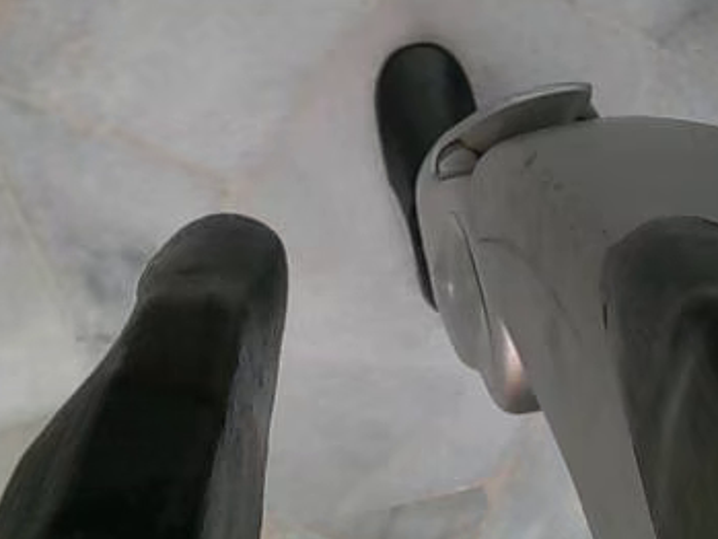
In this image, the depth of pixel <400, 428> is roughly 0.648 meters.
In this image, the depth of pixel <350, 313> is roughly 0.628 meters.
Pixel <36, 375> is at a depth of 0.653 meters.
Seen from the camera, pixel <381, 426> lies at a depth of 0.651 meters.
